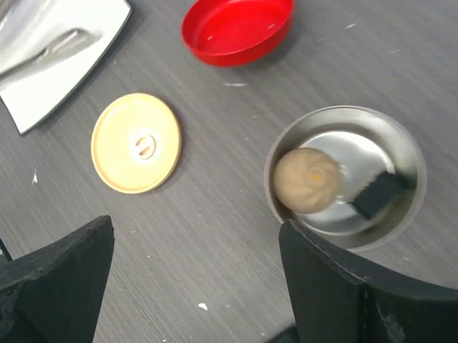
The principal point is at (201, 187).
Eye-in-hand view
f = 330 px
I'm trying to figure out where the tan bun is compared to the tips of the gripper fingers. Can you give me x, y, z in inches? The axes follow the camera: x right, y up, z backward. [3.6, 1.0, -5.1]
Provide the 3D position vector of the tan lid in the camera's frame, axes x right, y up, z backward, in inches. [-2.9, 2.5, -15.0]
